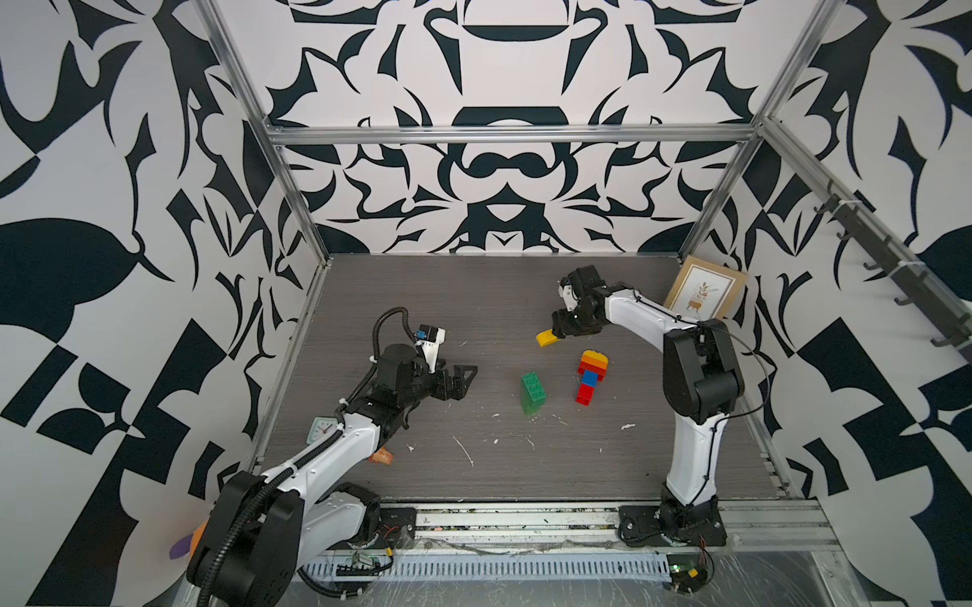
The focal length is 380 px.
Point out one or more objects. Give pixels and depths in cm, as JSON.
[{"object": "blue square lego brick", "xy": [587, 379], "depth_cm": 96.3}, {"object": "red square lego brick", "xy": [584, 396], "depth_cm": 90.6}, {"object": "small colourful toy figure", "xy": [382, 455], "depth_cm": 82.3}]
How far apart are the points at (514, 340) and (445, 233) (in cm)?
41.7
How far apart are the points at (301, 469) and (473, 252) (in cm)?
88.5
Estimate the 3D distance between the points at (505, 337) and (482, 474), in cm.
35.0
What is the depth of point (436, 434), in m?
0.884
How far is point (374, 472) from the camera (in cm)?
82.6
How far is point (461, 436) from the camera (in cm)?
87.5
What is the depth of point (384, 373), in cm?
65.1
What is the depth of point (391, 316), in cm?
63.4
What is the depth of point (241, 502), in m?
0.423
